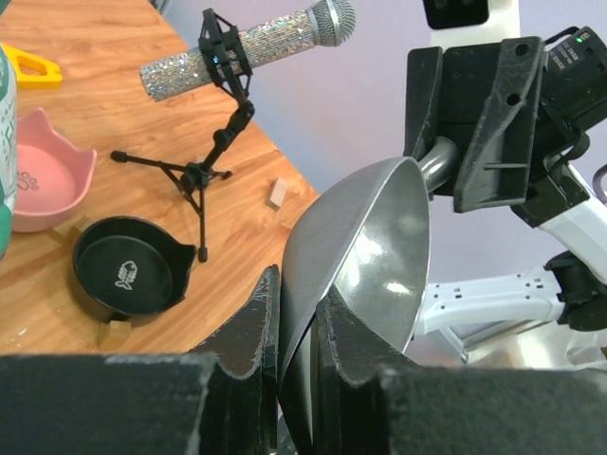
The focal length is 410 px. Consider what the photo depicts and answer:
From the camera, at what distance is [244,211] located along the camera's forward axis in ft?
2.27

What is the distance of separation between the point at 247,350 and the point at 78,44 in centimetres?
75.1

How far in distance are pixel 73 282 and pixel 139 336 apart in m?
0.10

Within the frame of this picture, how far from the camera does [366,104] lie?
2.647 ft

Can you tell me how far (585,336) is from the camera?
0.68 metres

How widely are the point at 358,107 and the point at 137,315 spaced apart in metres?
0.58

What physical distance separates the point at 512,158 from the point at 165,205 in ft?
1.55

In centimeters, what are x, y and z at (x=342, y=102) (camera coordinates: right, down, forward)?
(7.9, -25.0, 82.4)

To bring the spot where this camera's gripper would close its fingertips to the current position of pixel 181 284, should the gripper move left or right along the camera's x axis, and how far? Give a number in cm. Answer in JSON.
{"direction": "left", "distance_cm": 14.1}

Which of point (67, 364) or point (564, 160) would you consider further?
point (564, 160)

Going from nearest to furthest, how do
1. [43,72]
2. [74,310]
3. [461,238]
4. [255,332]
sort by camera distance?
[255,332] < [74,310] < [43,72] < [461,238]

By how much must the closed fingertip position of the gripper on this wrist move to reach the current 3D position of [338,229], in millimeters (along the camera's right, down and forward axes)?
(13, -18, -13)

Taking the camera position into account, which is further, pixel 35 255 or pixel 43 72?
pixel 43 72

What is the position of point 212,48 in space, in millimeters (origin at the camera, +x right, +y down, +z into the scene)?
(-89, -176, 403)

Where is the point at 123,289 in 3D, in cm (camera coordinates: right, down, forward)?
(-20.2, 7.0, 45.8)

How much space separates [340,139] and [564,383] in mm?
849

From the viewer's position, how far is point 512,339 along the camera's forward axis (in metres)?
0.79

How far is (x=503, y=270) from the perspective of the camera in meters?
0.82

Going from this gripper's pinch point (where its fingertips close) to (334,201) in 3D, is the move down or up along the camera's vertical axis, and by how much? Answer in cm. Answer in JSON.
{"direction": "up", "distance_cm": 2.9}

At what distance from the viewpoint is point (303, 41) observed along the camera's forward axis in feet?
1.38

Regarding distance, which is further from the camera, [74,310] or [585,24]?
[585,24]

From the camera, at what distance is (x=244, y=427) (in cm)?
5.3

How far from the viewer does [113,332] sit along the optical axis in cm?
41.2

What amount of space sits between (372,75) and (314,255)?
0.72 metres

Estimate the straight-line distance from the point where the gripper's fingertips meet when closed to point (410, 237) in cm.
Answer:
7.7

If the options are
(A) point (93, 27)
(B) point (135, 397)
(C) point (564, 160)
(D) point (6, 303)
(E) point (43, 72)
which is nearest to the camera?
(B) point (135, 397)

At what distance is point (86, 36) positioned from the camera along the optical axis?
68.0 cm
